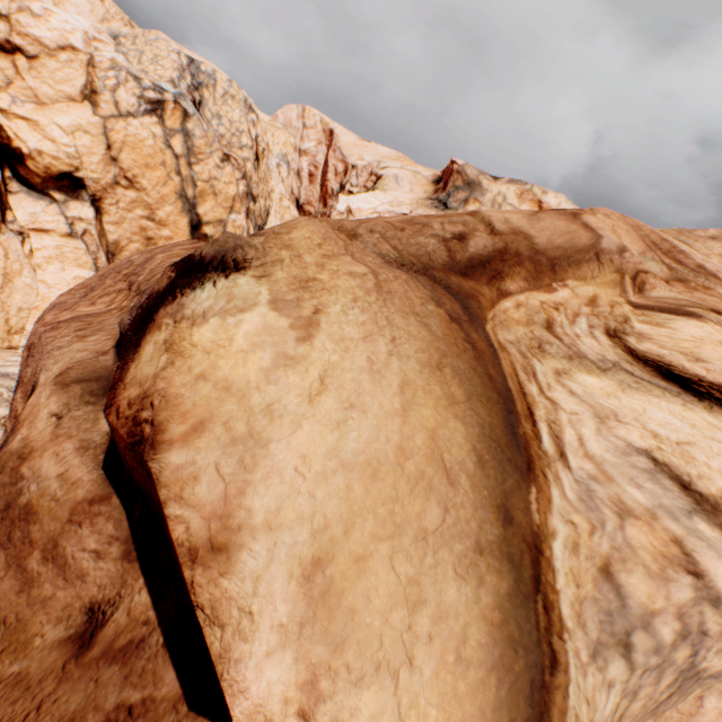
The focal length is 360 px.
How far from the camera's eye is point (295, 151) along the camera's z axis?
45.0 m

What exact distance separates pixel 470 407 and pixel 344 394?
1.00 metres

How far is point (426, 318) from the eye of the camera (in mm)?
3373

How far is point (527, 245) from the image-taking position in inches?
215

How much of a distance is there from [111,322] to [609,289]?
8665mm

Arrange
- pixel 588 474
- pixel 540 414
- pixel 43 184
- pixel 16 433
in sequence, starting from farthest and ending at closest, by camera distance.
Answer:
1. pixel 43 184
2. pixel 16 433
3. pixel 540 414
4. pixel 588 474

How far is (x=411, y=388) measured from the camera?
2592mm

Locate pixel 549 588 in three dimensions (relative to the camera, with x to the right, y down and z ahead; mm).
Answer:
(1086, 1306, 2074)

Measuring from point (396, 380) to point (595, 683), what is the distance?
6.44 ft

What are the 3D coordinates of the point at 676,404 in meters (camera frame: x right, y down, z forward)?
(3.12, 0.43, 3.58)

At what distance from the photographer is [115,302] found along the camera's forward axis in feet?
24.4

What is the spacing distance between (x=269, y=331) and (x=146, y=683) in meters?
3.19

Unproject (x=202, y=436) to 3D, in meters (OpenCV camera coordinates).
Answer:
(-0.91, 0.43, 2.07)

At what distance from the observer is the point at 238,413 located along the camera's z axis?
2.16 meters

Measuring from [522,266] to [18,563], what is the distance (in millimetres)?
7156

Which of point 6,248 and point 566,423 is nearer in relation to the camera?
point 566,423

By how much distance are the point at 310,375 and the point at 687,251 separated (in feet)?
30.2

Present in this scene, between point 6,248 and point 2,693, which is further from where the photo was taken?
point 6,248

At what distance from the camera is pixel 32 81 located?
20.2 m

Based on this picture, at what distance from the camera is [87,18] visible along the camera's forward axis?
24234mm

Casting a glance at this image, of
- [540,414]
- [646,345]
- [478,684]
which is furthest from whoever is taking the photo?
[646,345]

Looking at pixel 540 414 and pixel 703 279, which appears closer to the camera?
pixel 540 414

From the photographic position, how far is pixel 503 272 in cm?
514
